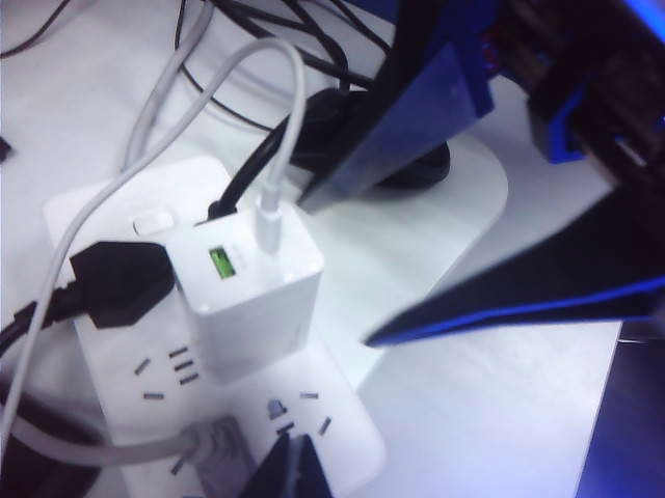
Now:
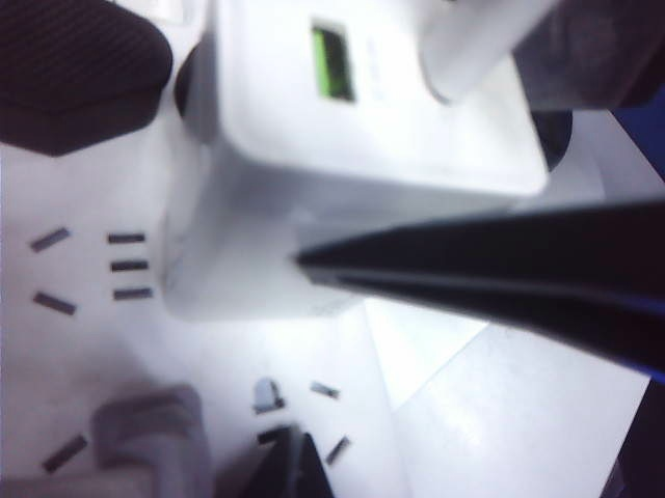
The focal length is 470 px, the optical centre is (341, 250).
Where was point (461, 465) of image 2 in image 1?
[460, 425]
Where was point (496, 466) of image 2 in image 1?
[490, 418]
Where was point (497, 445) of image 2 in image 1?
[487, 403]
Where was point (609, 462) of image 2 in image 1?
[597, 389]
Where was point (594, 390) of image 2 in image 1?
[566, 338]
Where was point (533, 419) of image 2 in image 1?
[514, 376]
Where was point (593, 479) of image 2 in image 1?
[585, 406]
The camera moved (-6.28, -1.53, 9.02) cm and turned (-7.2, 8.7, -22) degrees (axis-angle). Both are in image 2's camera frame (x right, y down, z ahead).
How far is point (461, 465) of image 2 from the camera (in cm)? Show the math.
Match in image 1: (460, 425)
Lens distortion: small
Without the rotation = (460, 425) rotated by (7.2, -8.7, 22) degrees = (326, 376)
Disparity in x = 326 - 461 = -135 px
Pixels from centre = 326 - 341 = -15 px
Depth = (focal length * move right - pixels from centre * move ahead) / disparity = (470 * (-6.28) - (-15) * 9.02) / (-135) = (-2951.6 - (-135.3)) / (-135) = -2816.3 / (-135) = 20.9 cm
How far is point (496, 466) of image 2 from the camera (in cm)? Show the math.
Match in image 1: (490, 418)
Lens distortion: small
Without the rotation = (490, 418) rotated by (7.2, -8.7, 22) degrees = (354, 379)
Disparity in x = 354 - 496 = -142 px
Pixels from centre = 354 - 341 = 13 px
Depth = (focal length * move right - pixels from centre * move ahead) / disparity = (470 * (-6.28) - 13 * 9.02) / (-142) = (-2951.6 - 117.26) / (-142) = -3068.86 / (-142) = 21.6 cm
